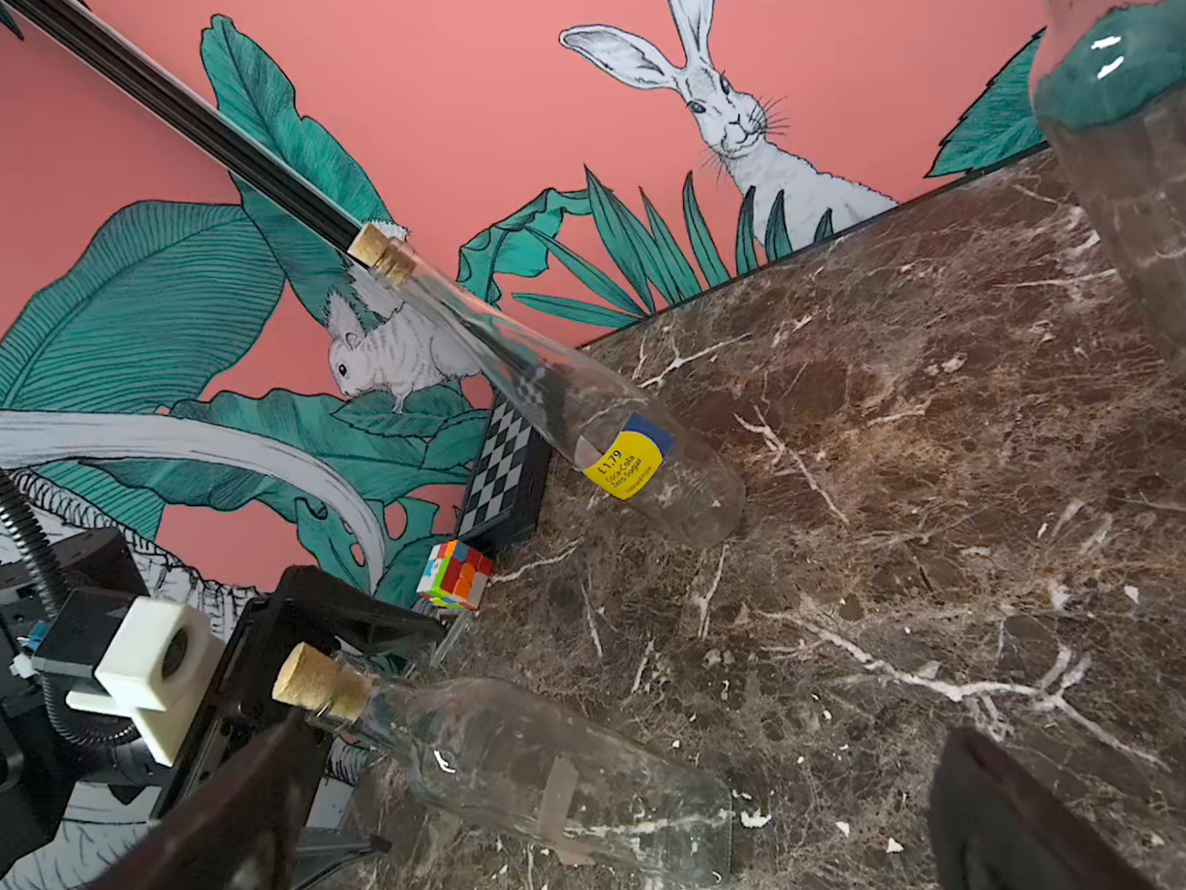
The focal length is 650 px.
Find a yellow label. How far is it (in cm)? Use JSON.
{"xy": [643, 444], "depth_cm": 45.7}
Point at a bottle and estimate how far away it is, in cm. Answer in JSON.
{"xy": [1160, 112], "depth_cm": 22.5}
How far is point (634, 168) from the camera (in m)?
0.680
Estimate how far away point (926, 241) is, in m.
0.528
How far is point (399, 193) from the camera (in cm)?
83.2
